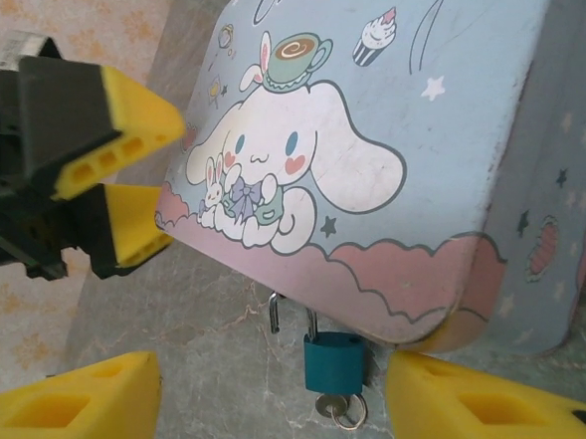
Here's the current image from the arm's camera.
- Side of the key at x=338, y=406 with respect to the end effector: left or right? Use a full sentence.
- Measured against the claw, the key at x=338, y=406 lies right.
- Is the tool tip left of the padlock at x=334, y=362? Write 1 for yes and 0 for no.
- 1
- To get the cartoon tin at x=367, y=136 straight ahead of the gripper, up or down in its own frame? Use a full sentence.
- For pointing at the cartoon tin at x=367, y=136, the required vertical shift in the gripper's own frame is up.
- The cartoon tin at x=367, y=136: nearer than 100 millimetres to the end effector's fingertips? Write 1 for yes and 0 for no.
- 1
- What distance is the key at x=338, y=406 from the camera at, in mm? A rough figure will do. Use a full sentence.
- The key at x=338, y=406 lies at roughly 175 millimetres from the camera.
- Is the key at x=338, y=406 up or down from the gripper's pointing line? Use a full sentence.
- In the gripper frame, the vertical direction toward the key at x=338, y=406 is down.
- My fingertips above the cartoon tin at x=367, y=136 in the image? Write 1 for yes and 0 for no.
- 0.
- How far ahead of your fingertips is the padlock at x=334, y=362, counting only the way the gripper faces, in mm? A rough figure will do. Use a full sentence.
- The axial distance from the jaws to the padlock at x=334, y=362 is 48 millimetres.
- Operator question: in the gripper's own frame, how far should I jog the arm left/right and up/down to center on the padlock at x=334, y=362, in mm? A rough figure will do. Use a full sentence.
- To line the gripper up with the padlock at x=334, y=362 in its own frame, it should move 25 millimetres to the right and 47 millimetres down.
